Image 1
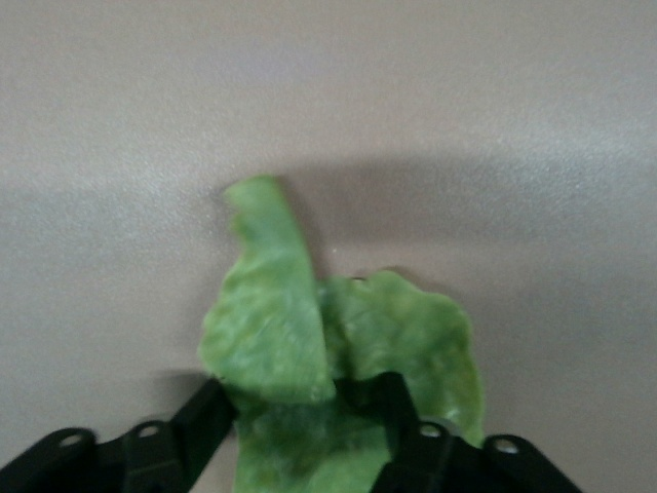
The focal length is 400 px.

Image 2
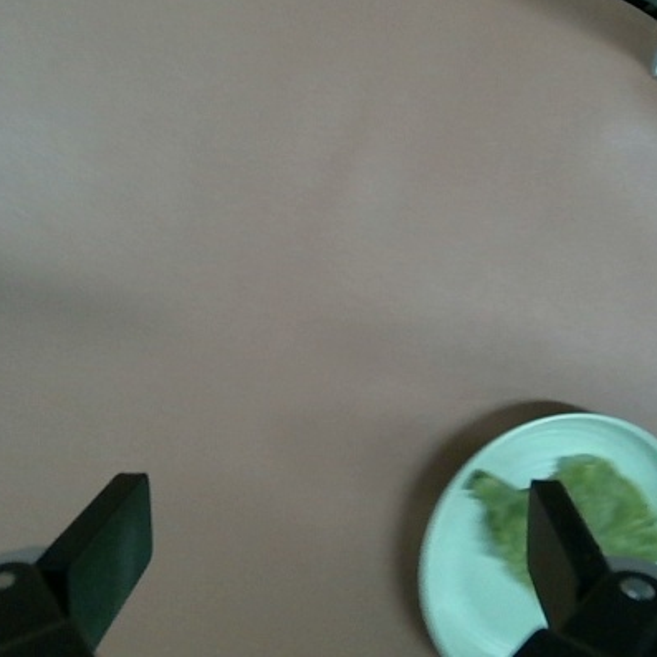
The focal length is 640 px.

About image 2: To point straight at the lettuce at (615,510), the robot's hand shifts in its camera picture down.
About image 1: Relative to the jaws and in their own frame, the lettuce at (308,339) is 0.3 cm right, 3.6 cm up and 2.9 cm back.
